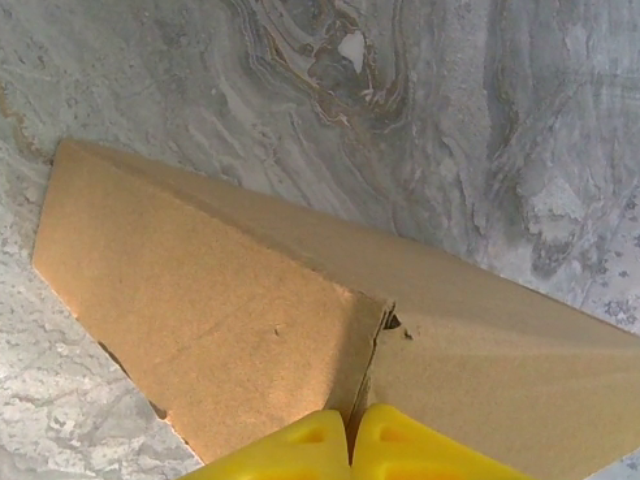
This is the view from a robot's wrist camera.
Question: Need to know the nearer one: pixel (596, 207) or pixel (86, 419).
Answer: Pixel (86, 419).

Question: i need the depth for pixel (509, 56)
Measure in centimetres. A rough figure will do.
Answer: Roughly 38 cm.

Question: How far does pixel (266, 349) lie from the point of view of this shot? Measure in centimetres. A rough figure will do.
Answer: Roughly 11 cm.

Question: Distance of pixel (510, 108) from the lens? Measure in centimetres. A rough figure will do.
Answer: Roughly 41 cm.

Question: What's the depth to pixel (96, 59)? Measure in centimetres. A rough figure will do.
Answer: Roughly 19 cm.

